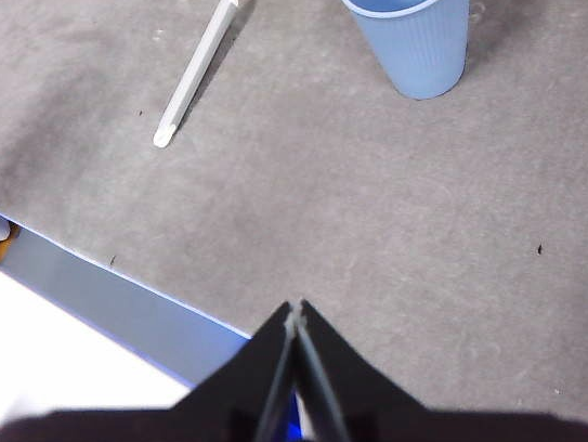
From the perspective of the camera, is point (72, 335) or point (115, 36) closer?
point (72, 335)

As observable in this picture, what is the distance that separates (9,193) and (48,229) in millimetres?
89

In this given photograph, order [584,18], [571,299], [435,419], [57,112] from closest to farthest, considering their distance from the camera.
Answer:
[435,419]
[571,299]
[584,18]
[57,112]

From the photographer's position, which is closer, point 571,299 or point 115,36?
point 571,299

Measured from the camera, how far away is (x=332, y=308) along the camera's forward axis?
1.151 ft

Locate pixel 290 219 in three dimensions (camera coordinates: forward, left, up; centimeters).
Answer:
(39.2, 0.3, 0.1)

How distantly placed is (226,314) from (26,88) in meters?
0.427

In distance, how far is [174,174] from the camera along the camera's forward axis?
458mm

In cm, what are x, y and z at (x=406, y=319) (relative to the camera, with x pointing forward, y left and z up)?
(32.8, -7.6, -6.6)

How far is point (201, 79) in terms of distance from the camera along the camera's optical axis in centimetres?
49.1

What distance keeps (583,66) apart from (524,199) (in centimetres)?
10.8

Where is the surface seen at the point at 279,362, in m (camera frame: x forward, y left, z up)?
(0.097, 0.003, -0.028)

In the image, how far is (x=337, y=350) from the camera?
0.331 ft

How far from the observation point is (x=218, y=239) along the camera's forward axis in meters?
0.412

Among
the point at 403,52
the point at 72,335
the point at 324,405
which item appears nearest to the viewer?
the point at 324,405

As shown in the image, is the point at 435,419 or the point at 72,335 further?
the point at 72,335

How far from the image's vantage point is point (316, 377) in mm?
96

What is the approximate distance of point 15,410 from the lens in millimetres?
424

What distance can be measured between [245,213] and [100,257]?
0.496 ft

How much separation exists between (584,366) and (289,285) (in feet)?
0.640

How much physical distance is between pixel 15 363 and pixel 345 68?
1.295 feet

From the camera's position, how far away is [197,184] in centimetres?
44.3

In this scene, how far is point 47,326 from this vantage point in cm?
44.5
